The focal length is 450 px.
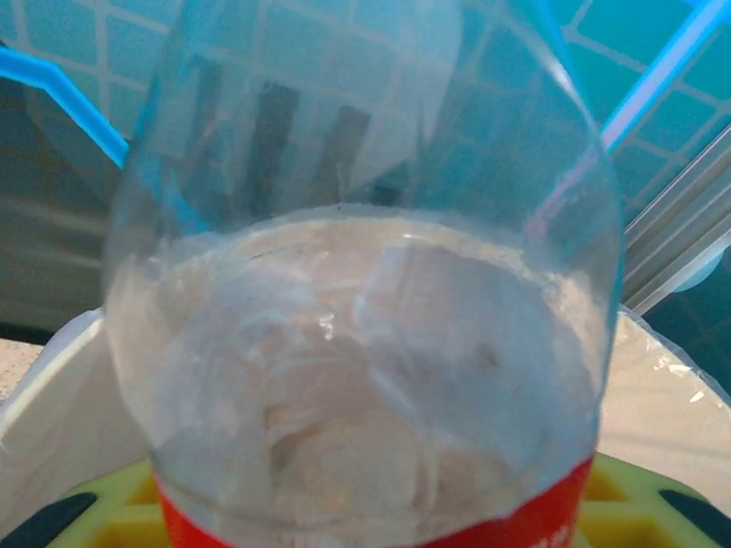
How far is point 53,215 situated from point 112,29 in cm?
14.6

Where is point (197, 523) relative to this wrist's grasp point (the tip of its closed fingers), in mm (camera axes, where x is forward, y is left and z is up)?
(-35, 23, 3)

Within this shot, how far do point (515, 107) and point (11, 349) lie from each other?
443 mm

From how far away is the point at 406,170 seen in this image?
0.279 meters

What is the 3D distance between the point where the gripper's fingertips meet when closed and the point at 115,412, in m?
0.078

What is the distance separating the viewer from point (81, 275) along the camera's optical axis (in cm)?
34.7

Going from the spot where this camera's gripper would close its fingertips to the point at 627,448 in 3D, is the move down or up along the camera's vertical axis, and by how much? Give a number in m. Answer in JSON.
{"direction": "down", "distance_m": 0.045}

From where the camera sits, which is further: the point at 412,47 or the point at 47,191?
the point at 47,191

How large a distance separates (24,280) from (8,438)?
1.078ft

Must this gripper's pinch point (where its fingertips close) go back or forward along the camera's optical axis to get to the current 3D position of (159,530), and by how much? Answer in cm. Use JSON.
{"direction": "back", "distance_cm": 3.5}

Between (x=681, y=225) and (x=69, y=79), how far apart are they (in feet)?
1.234

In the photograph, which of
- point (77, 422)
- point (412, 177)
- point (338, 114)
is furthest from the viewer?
point (412, 177)

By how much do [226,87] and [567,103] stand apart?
19.3 centimetres

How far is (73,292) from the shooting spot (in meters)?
0.360

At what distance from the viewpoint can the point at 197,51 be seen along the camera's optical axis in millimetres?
232

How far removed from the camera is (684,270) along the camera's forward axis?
0.293 meters

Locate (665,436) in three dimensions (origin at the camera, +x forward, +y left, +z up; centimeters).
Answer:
(19.6, -13.2, -7.0)

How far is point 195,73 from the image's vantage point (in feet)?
0.784

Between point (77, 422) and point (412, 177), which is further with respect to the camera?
point (412, 177)

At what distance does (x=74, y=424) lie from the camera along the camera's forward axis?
107 millimetres

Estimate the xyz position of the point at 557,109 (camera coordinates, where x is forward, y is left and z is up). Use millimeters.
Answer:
(258, -111, 98)

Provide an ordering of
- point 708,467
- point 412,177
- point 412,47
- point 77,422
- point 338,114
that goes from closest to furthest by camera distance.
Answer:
point 77,422 < point 708,467 < point 412,47 < point 338,114 < point 412,177

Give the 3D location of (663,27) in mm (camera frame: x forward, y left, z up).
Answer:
(225, -150, 127)

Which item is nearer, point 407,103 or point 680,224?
point 407,103

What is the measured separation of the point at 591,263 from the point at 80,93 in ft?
1.138

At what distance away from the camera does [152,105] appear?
0.828 ft

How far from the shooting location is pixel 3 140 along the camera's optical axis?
0.267m
